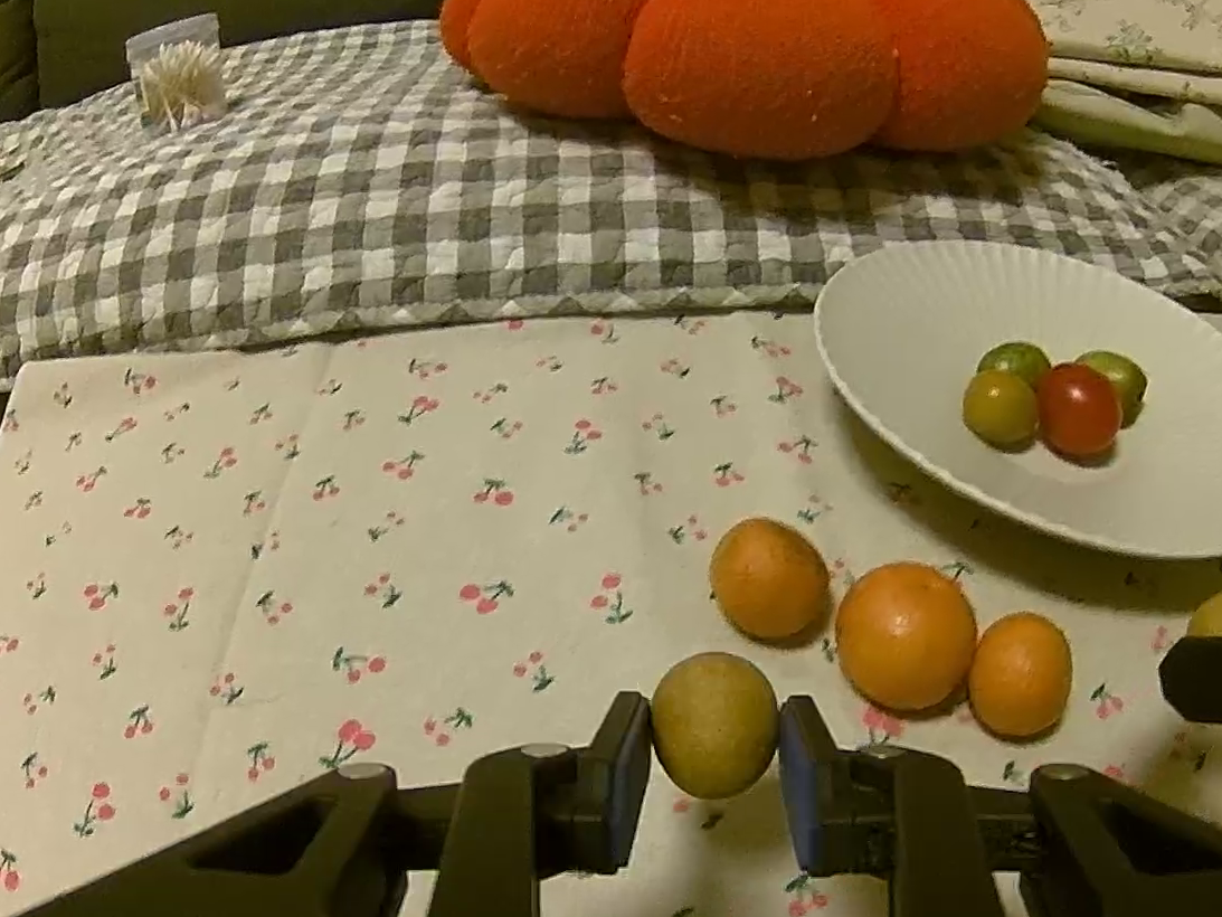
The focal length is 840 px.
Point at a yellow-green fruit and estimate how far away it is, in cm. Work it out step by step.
Location: (713, 724)
Opposite edges: (710, 652), (722, 800)
Apparent span = √((722 − 710)² + (800 − 652)²) = 148 px
Actual span ≈ 2.8 cm
Distance from the camera = focal length × actual span / apparent span = 840 × 2.8 / 148 = 15.9 cm
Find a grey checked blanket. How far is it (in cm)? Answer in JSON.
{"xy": [460, 215], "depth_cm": 36.0}
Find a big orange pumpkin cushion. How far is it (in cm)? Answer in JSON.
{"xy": [750, 36], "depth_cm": 32.7}
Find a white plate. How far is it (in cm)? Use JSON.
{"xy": [1209, 461], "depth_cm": 30.1}
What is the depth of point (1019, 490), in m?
0.290
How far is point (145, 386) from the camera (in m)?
0.328
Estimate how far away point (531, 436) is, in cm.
31.2
